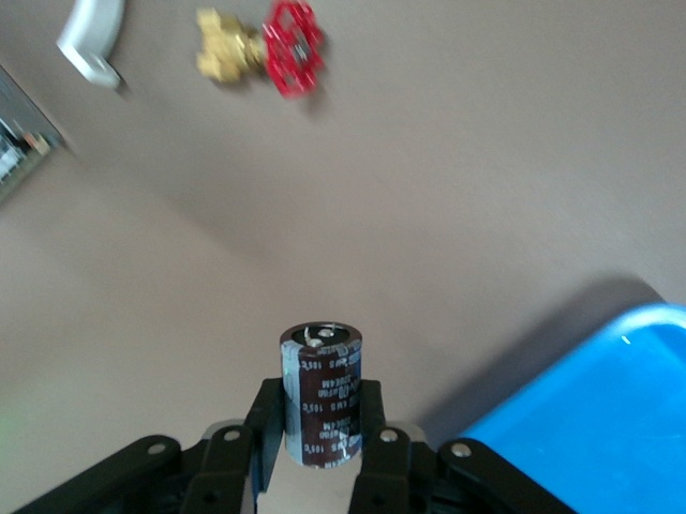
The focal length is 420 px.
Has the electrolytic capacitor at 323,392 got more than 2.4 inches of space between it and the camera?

Yes

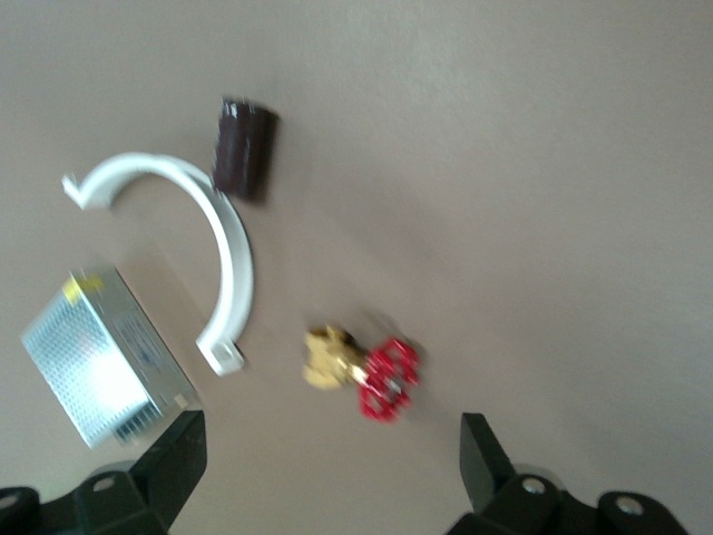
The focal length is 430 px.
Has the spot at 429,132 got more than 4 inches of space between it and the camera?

Yes

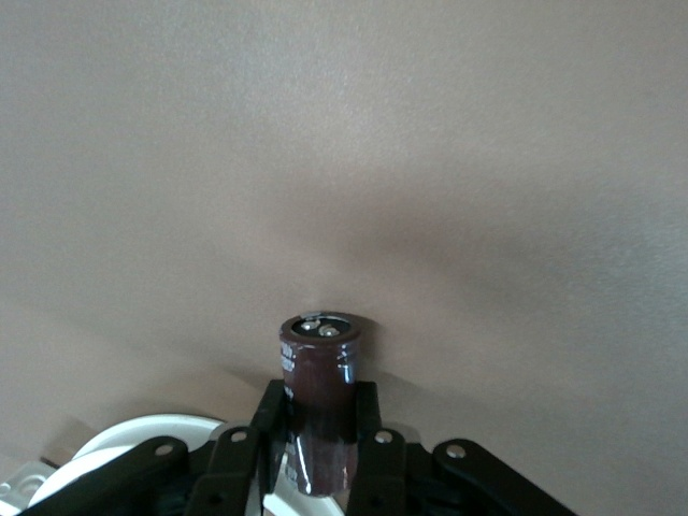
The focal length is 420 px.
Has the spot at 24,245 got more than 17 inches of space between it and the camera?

No

